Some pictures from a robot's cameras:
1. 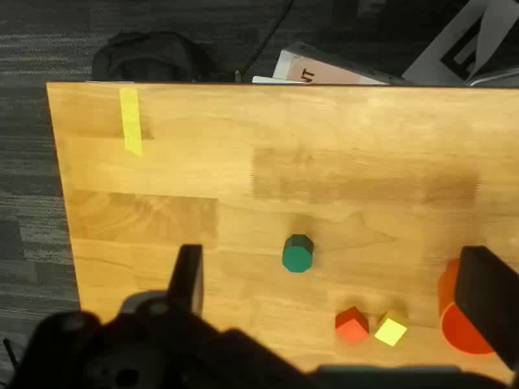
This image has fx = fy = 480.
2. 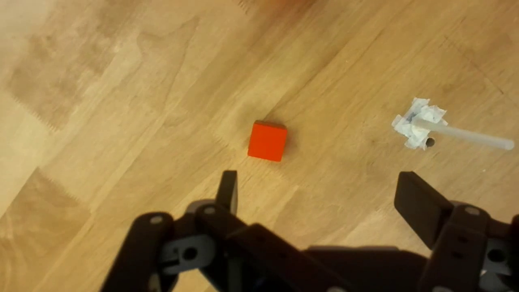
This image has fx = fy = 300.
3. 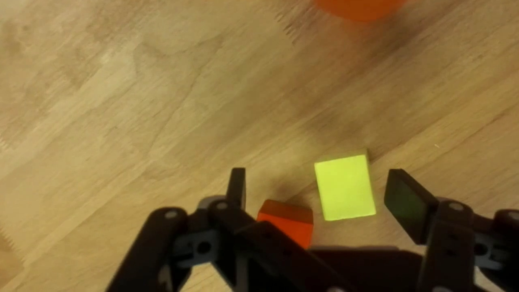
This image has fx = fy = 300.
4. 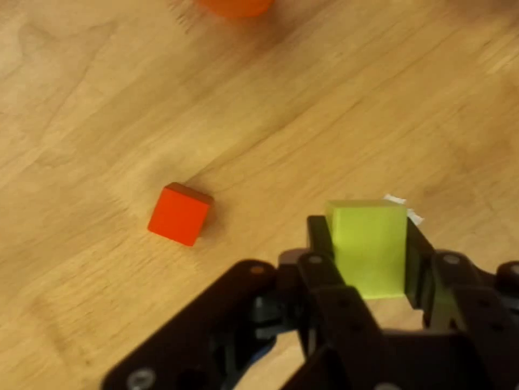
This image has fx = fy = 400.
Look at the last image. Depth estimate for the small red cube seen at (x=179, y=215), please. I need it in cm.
26.9 cm from the camera.
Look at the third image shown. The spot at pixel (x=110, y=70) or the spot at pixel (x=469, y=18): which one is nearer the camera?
It looks like the spot at pixel (x=469, y=18) is nearer.
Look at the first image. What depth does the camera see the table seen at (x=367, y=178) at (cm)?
The camera is 59.1 cm from the table seen at (x=367, y=178).
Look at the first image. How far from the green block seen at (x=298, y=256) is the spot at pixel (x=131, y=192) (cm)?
I get 24.6 cm.
